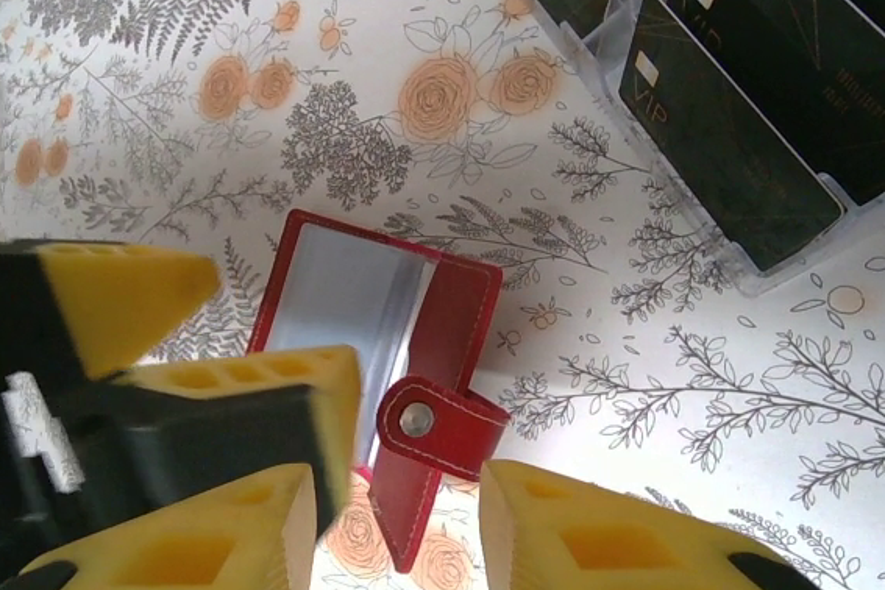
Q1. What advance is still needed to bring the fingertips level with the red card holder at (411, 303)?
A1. 151 mm.

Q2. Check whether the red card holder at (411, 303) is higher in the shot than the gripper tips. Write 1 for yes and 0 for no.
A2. 1.

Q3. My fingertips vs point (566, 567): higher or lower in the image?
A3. Higher.

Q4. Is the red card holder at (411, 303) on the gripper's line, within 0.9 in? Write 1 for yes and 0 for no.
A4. 0

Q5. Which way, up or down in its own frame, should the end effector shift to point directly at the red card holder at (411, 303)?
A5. Down.

